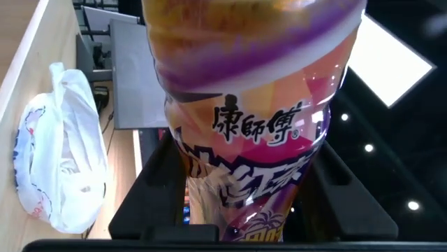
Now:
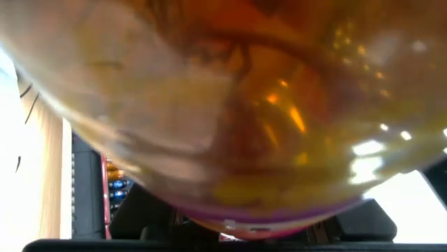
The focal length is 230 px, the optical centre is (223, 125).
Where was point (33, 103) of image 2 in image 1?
[111, 139]
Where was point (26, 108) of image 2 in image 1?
[106, 144]
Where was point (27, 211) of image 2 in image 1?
hidden
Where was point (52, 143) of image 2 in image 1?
[127, 172]
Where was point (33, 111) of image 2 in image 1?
[111, 146]
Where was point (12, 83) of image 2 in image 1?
[96, 121]
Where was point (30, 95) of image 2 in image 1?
[108, 133]
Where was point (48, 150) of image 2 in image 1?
[125, 178]
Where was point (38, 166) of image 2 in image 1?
[119, 192]
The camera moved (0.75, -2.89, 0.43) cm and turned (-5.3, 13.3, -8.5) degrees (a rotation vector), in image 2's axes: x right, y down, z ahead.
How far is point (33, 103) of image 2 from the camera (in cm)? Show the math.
Same point in image 1: (111, 139)
Lens distortion: small
Without the rotation = (111, 139) rotated by (5.3, -13.3, 8.5) degrees = (35, 94)
Shift in y = 94 - 103 = -9 px, too small to triangulate
Depth by eye: about 78.9 cm
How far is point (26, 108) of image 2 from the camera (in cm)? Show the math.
Same point in image 1: (106, 144)
Lens distortion: small
Without the rotation = (106, 144) rotated by (5.3, -13.3, 8.5) degrees = (28, 99)
Shift in y = 99 - 108 = -9 px, too small to triangulate
Depth by eye: about 76.7 cm
